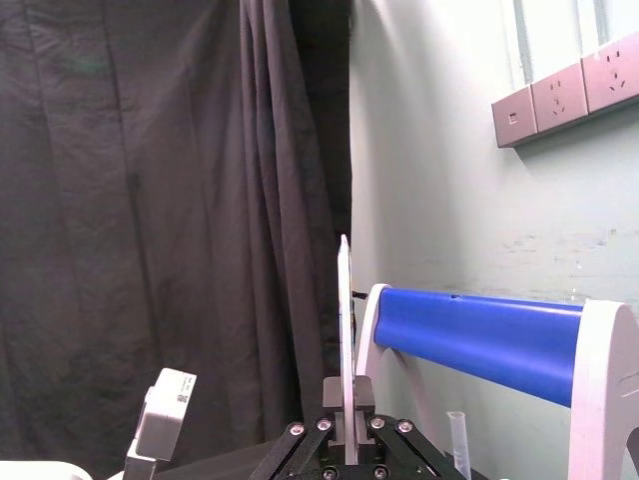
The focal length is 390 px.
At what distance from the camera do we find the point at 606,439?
0.240 m

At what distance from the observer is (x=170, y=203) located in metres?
1.095

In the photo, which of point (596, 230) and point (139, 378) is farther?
point (139, 378)

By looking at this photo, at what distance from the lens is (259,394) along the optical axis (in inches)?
41.45

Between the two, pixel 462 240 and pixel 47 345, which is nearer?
pixel 462 240

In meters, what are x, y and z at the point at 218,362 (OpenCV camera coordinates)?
(-0.293, 0.323, 1.092)

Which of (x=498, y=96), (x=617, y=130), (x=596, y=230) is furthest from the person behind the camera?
(x=498, y=96)

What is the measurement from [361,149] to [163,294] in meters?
0.743

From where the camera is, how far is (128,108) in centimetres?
108.4

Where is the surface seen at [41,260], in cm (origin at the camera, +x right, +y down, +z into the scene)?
(-74.3, 3.7, 102.6)

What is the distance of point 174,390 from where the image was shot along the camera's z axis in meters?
0.248

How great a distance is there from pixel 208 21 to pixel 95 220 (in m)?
0.655

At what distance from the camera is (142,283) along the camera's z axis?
1070 mm

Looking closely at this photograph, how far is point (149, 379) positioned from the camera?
106.0cm

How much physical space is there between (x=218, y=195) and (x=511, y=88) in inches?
30.43

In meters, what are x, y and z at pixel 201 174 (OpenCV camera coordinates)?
(-0.347, -0.204, 1.115)

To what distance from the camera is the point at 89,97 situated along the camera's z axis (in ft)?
3.502

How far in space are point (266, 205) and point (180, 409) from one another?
784mm

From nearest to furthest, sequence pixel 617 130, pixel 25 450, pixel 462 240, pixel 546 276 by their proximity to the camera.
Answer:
1. pixel 617 130
2. pixel 546 276
3. pixel 462 240
4. pixel 25 450

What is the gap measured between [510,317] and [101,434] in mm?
1119

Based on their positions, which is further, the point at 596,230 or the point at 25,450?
the point at 25,450

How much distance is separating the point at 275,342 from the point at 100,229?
0.568 m

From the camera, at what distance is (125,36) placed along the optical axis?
3.585 feet
